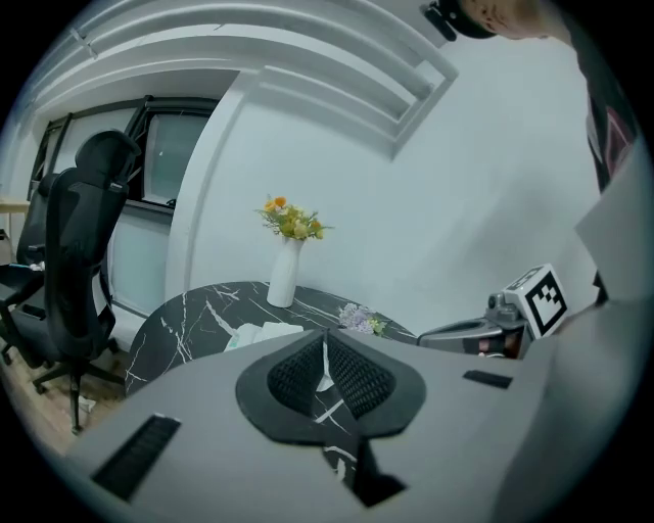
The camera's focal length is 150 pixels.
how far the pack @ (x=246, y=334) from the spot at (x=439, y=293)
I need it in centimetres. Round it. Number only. 60
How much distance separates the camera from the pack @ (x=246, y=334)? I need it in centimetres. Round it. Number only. 25
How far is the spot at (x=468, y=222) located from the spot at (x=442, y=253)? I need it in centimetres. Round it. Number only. 15
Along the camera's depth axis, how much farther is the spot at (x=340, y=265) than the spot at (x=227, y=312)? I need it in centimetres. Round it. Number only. 48
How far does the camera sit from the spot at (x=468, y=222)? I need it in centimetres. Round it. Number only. 41
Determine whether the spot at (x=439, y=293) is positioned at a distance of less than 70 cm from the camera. yes
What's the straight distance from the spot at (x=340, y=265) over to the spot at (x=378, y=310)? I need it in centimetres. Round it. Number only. 31
